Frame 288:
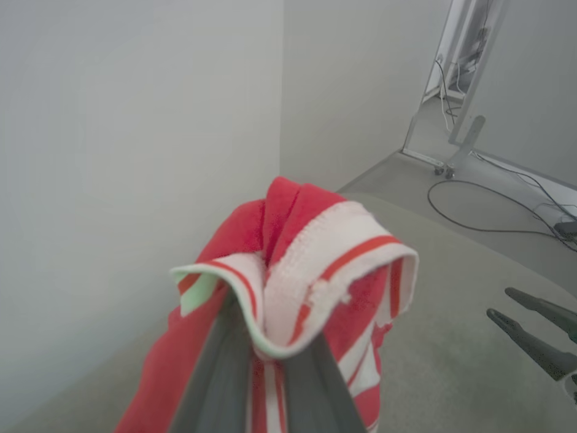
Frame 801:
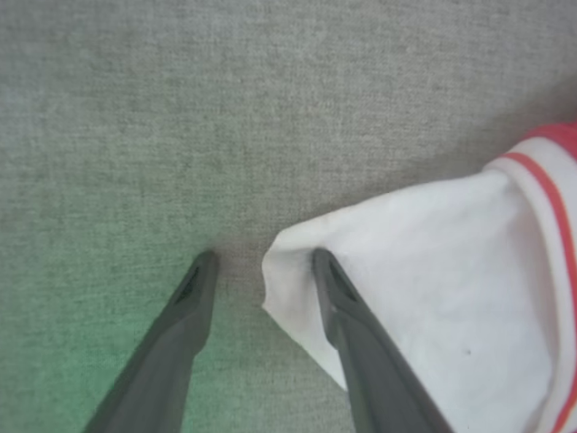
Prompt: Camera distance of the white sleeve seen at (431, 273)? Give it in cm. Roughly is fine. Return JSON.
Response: {"answer_cm": 10}

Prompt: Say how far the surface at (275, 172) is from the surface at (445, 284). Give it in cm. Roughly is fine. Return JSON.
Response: {"answer_cm": 7}

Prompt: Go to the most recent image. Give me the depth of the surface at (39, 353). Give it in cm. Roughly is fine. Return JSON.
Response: {"answer_cm": 8}

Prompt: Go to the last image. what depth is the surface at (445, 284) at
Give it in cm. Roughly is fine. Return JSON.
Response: {"answer_cm": 10}

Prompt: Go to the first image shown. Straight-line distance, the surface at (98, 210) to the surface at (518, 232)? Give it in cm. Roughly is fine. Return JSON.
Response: {"answer_cm": 152}

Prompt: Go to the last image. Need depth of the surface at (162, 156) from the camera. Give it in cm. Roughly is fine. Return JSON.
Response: {"answer_cm": 8}

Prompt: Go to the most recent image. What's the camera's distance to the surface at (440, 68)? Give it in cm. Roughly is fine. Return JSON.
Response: {"answer_cm": 10}

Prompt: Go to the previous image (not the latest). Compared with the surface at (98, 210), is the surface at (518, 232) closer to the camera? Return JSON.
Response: {"answer": false}

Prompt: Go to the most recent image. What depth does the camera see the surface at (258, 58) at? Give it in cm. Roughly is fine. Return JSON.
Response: {"answer_cm": 9}

